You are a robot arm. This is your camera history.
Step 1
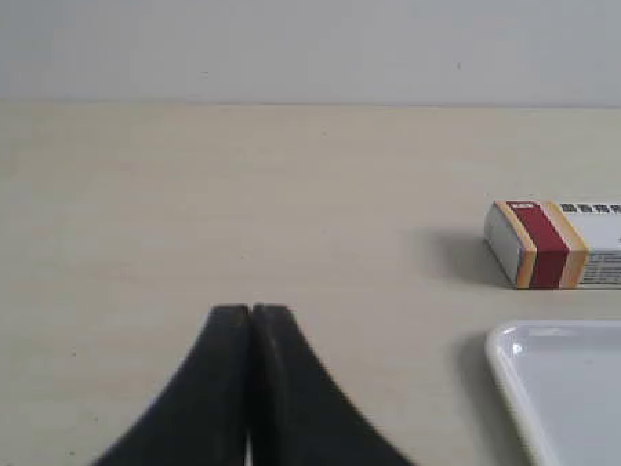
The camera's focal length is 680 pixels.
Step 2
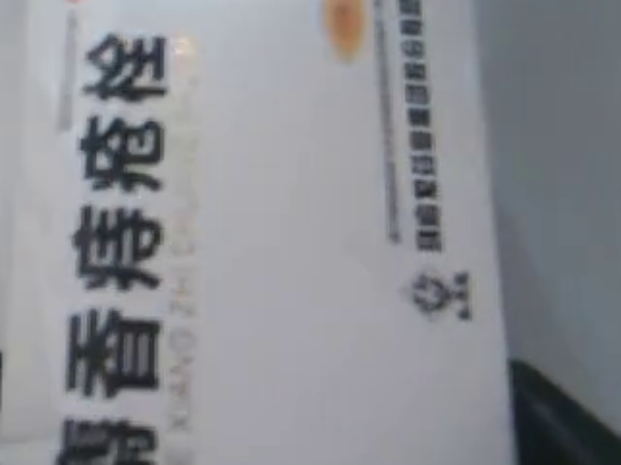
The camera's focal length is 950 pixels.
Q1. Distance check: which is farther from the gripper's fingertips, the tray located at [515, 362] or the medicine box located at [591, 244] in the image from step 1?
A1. the medicine box

